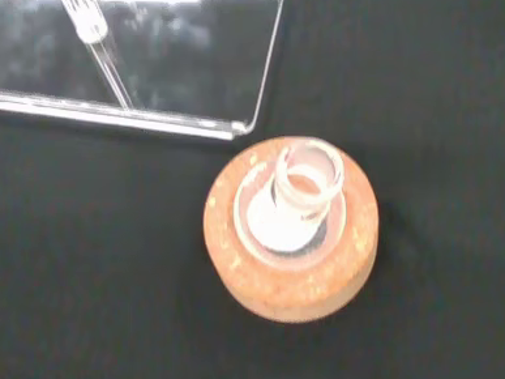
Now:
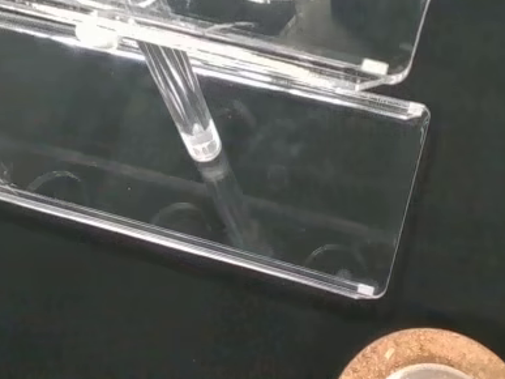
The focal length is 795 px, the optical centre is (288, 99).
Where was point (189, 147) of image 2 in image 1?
[79, 28]
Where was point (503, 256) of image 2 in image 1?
[349, 90]
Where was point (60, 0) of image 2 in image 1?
out of view
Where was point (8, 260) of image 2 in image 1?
out of view
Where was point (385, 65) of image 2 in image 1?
out of view
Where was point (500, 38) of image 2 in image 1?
out of view
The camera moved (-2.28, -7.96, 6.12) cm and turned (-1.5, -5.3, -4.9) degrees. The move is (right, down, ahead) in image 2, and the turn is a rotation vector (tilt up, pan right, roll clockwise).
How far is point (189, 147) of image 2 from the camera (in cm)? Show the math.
In image 1: (79, 28)
Lens distortion: small
With the camera's turn undone = (79, 28) rotated by (1.5, 5.3, 4.9) degrees = (163, -6)
Shift in y = -6 - 147 = -153 px
Pixels from centre = -6 - 99 = -105 px
Depth = (focal length * move down - pixels from centre * move ahead) / shift = (795 * (-7.96) - (-105) * 6.12) / (-153) = (-6328.2 - (-642.6)) / (-153) = -5685.6 / (-153) = 37.2 cm
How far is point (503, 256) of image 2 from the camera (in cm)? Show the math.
In image 1: (349, 90)
Lens distortion: small
With the camera's turn undone = (349, 90) rotated by (1.5, 5.3, 4.9) degrees = (425, 77)
Shift in y = 77 - 256 = -179 px
Pixels from centre = 77 - 99 = -22 px
Depth = (focal length * move down - pixels from centre * move ahead) / shift = (795 * (-7.96) - (-22) * 6.12) / (-179) = (-6328.2 - (-134.64)) / (-179) = -6193.56 / (-179) = 34.6 cm
